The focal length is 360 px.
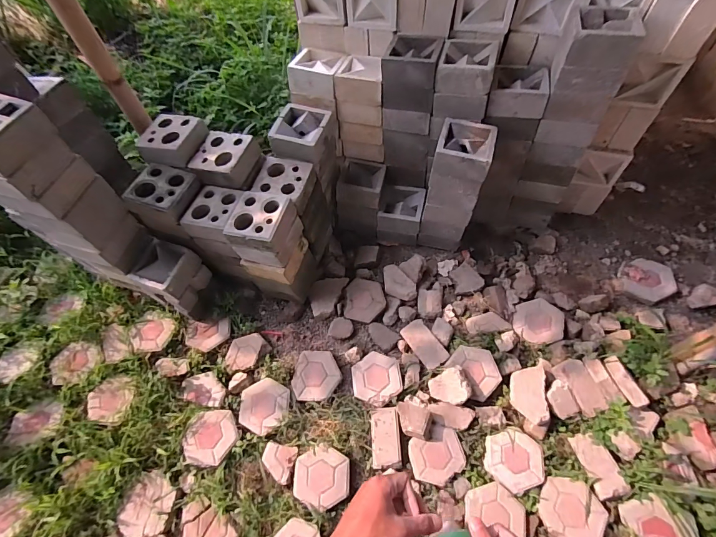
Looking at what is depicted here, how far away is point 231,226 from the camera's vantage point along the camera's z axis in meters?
1.313

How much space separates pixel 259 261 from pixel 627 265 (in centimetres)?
160.6

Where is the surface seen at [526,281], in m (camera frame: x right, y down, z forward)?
(0.767, 0.058, 1.659)

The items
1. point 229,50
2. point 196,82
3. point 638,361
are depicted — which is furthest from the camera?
point 229,50

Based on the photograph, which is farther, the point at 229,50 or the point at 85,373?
the point at 229,50

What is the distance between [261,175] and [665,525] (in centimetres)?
183.7

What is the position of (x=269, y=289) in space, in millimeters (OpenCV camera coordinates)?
(-380, 90, 1573)

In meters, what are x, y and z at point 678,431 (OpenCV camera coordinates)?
(1.162, 0.592, 1.323)

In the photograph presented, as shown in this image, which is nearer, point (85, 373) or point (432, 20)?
point (432, 20)

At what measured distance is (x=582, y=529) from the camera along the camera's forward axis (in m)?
1.215

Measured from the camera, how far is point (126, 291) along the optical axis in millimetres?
1640

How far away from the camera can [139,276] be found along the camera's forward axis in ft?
4.797

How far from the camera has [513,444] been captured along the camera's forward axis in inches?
53.26

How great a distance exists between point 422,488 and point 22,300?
6.097 feet

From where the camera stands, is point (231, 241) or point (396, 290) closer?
point (231, 241)

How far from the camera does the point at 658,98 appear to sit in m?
1.314

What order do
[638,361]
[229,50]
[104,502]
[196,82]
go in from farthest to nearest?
1. [229,50]
2. [196,82]
3. [638,361]
4. [104,502]

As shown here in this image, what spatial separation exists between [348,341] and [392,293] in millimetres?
295

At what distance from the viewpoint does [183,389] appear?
146.5 cm

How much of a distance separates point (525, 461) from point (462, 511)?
11.56 inches

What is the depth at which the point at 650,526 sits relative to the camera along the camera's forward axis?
1.196 m

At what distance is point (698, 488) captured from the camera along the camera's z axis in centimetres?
118.5

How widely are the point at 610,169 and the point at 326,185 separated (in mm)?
1242
